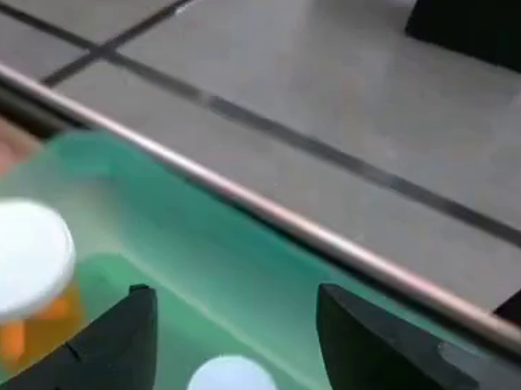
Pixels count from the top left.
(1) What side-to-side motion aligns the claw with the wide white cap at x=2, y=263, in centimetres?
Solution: Left: 7.4 cm.
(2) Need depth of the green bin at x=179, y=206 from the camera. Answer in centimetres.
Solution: 18.4 cm.
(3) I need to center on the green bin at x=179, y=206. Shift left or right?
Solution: Left.
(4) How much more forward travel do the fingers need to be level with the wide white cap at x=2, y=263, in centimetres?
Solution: 3.2 cm.
